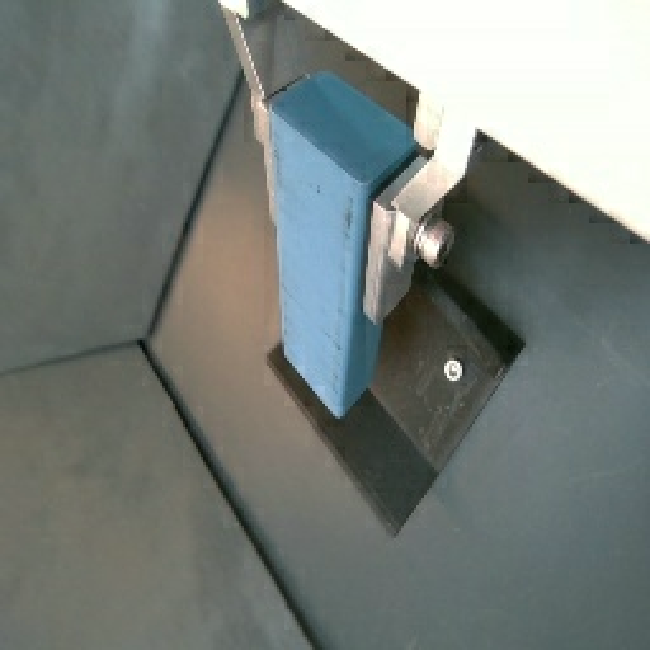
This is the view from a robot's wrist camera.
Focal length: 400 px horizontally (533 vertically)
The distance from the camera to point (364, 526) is 27.9 cm.
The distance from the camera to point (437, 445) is 24.2 cm.
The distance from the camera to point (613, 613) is 20.3 cm.
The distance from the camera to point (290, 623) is 30.1 cm.
